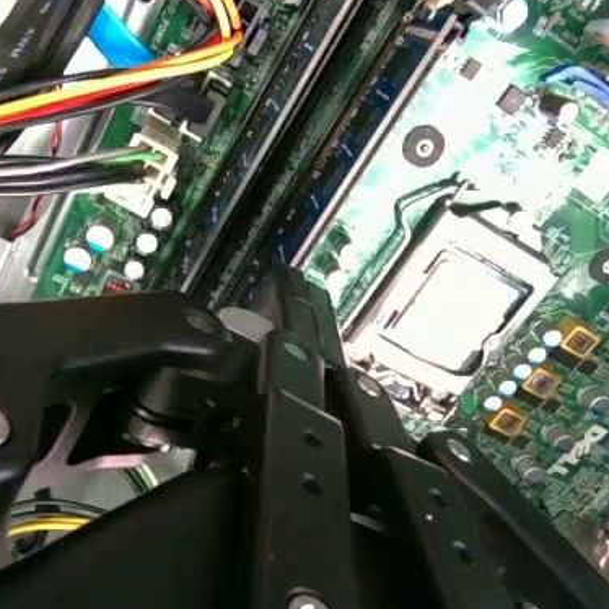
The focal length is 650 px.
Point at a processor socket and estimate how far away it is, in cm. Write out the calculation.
Pixel: (464, 285)
Endpoints: (401, 372), (503, 233)
Size in pixels = √((503 - 401)² + (372 - 233)²) = 172 px
Physical size ≈ 5.4 cm
Depth = focal length × physical size / size in pixels = 650 × 5.4 / 172 = 20.4 cm
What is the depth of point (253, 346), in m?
0.12
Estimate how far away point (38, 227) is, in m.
0.20
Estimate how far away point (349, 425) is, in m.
0.12
